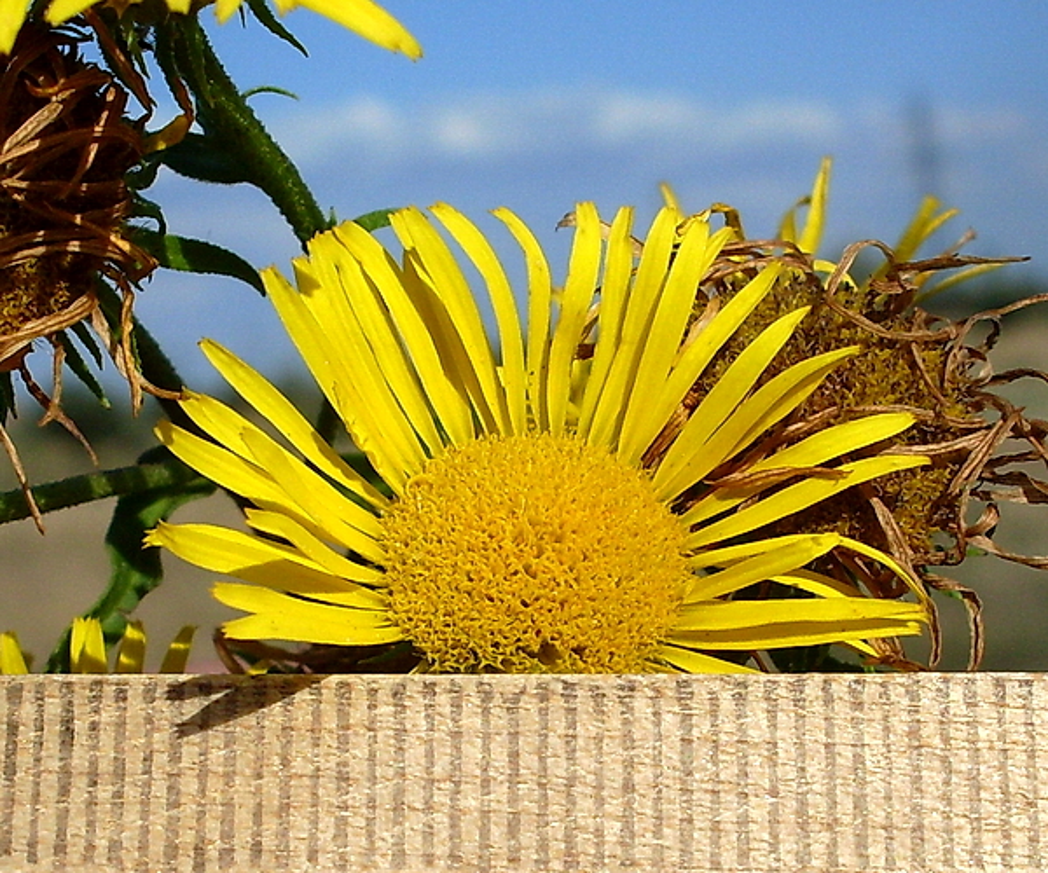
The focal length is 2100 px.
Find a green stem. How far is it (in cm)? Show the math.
Location: (238, 124)
Edge pixels: (166, 23), (315, 234)
Apparent span = sqrt((315 - 166)**2 + (234 - 23)**2) = 258 px
Real span ~ 1.5 cm
Depth = focal length * real span / apparent span = 2100 * 1.5 / 258 = 12.2 cm
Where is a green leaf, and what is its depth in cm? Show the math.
Location: (133, 554)
Edge pixels: (65, 671), (182, 465)
Apparent span = sqrt((182 - 65)**2 + (671 - 465)**2) = 237 px
Real span ~ 1.5 cm
Depth = focal length * real span / apparent span = 2100 * 1.5 / 237 = 13.3 cm
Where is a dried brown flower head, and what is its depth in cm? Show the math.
Location: (888, 384)
Edge pixels: (786, 224), (979, 657)
Apparent span = sqrt((979 - 786)**2 + (657 - 224)**2) = 474 px
Real span ~ 2.6 cm
Depth = focal length * real span / apparent span = 2100 * 2.6 / 474 = 11.5 cm
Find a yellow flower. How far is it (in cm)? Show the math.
Location: (535, 461)
Edge pixels: (158, 430), (923, 461)
Apparent span = sqrt((923 - 158)**2 + (461 - 430)**2) = 766 px
Real span ~ 4.1 cm
Depth = focal length * real span / apparent span = 2100 * 4.1 / 766 = 11.2 cm
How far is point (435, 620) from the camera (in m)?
0.11
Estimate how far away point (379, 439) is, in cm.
11.6
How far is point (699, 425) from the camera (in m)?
0.11
